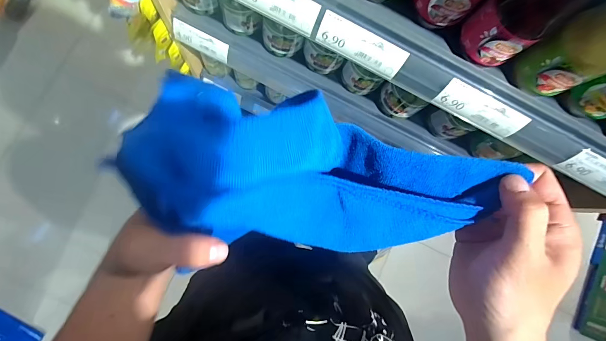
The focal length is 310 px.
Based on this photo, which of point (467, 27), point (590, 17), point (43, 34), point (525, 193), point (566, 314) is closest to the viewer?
point (525, 193)

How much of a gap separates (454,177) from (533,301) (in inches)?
3.43

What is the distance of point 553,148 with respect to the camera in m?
0.36

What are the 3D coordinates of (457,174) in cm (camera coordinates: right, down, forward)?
(10.6, 0.2, 21.2)

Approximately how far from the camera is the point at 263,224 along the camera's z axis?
0.21 m

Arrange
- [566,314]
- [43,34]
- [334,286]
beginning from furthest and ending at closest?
[566,314] → [43,34] → [334,286]

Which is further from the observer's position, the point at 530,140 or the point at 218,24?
the point at 218,24

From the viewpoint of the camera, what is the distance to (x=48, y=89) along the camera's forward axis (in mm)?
1308

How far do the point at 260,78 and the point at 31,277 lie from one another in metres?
1.36

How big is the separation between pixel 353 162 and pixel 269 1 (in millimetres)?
213

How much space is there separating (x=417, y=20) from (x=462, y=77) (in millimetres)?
76

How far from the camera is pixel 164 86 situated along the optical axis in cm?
18.3

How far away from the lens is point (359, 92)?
0.51 m

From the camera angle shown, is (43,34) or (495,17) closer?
(495,17)

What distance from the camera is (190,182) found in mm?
160

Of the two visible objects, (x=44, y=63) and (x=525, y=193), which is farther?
(x=44, y=63)

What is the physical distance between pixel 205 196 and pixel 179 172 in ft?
0.06

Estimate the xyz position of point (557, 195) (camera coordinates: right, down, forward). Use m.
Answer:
(0.173, 0.017, 0.210)

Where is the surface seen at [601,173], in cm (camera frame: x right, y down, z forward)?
(34.7, 0.4, 35.9)

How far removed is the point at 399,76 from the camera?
1.156 ft

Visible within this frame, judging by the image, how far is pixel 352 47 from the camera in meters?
0.34

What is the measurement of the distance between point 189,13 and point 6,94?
1.22 metres

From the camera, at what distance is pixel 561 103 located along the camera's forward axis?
0.34 metres
